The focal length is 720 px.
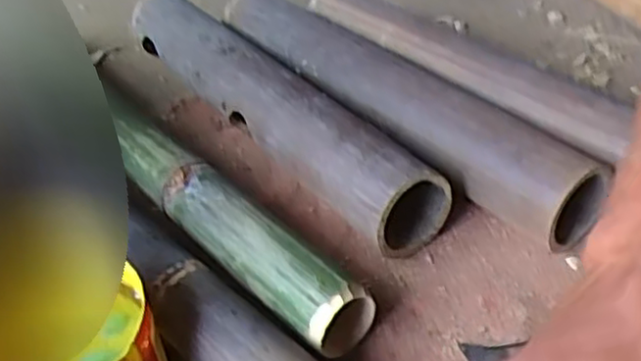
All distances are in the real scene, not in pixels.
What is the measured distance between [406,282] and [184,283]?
0.182 m

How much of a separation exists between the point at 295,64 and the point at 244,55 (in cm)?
5.8

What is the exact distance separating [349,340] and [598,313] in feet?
0.964

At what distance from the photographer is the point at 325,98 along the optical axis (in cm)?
68.6

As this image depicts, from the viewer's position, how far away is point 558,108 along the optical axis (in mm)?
630

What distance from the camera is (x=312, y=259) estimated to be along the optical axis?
55.1cm

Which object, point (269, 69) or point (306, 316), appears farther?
point (269, 69)

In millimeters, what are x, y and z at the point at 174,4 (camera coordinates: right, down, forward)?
(-175, -212, 887)

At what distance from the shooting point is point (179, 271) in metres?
0.570

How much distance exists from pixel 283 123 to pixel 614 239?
0.408m

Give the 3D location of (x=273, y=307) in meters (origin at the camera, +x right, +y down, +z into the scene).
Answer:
(-0.036, 0.099, 0.559)

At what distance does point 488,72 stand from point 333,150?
0.187 metres

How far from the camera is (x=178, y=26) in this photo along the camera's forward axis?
852 millimetres

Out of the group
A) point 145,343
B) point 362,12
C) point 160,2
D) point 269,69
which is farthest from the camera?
point 160,2

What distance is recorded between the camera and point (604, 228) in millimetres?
306

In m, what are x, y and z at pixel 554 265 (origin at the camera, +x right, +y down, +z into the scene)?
(0.197, 0.071, 0.597)

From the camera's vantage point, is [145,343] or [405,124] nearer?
[145,343]

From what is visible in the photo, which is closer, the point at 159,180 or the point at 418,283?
the point at 418,283

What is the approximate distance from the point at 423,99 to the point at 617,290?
406 mm

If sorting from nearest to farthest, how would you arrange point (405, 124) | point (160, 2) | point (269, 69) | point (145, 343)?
point (145, 343)
point (405, 124)
point (269, 69)
point (160, 2)

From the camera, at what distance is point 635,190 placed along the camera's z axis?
302 mm

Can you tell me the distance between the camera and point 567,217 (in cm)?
58.1

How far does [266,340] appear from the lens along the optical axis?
50.8 centimetres
